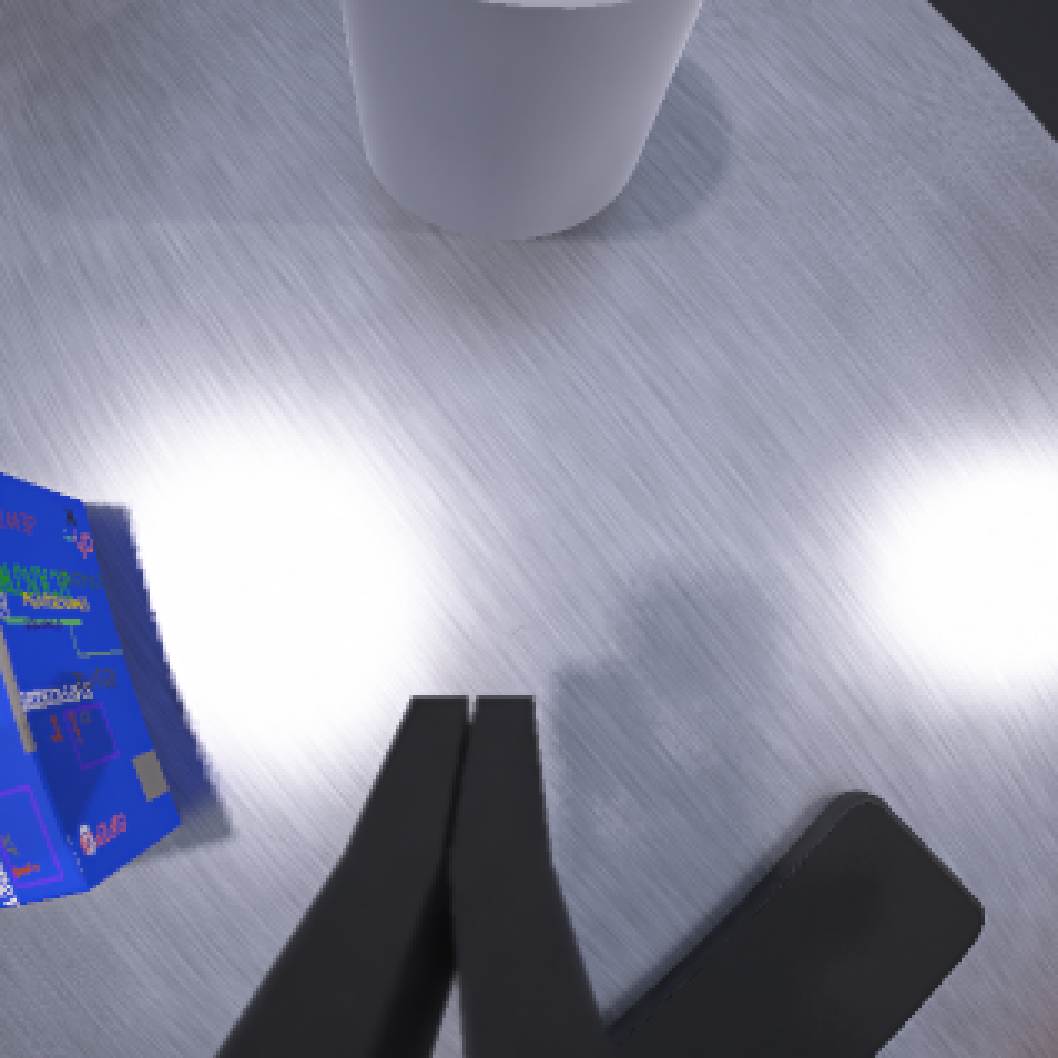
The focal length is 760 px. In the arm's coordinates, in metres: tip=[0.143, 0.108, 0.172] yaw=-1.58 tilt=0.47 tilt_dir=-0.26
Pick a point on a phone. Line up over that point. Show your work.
Phone: at (796, 983)
Going straight down, the gripper lands at: (469, 685)
Offset right in the picture ≈ 0.082 m
Offset up in the picture ≈ -0.086 m
Picture right, in the arm's axes = (cos(yaw), sin(yaw)) = (cos(-1.58), sin(-1.58)) = (-0.009, -1.000)
Picture up, in the arm's axes = (-sin(yaw), cos(yaw)) = (1.000, -0.009)
Move = offset right × picture right + offset up × picture up = 0.082 × (-0.009, -1.000) + (-0.086) × (1.000, -0.009) = (-0.087, -0.081) m
Goal = tip + move = (0.143, 0.108) + (-0.087, -0.081) = (0.056, 0.027) m
Length of the move = √((-0.087)² + (-0.081)²) = 0.119 m
Lined up before the move (within 0.02 m)? 0.119 ≥ 0.02, so no
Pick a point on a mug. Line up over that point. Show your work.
Mug: at (517, 71)
Going straight down, the gripper lands at: (469, 685)
Offset right in the picture ≈ 0.007 m
Offset up in the picture ≈ 0.116 m
Picture right, in the arm's axes = (cos(yaw), sin(yaw)) = (cos(-1.58), sin(-1.58)) = (-0.009, -1.000)
Picture up, in the arm's axes = (-sin(yaw), cos(yaw)) = (1.000, -0.009)
Move = offset right × picture right + offset up × picture up = 0.007 × (-0.009, -1.000) + 0.116 × (1.000, -0.009) = (0.116, -0.008) m
Goal = tip + move = (0.143, 0.108) + (0.116, -0.008) = (0.259, 0.100) m
Length of the move = √(0.116² + (-0.008)²) = 0.116 m
Lined up before the move (within 0.02 m)? 0.116 ≥ 0.02, so no
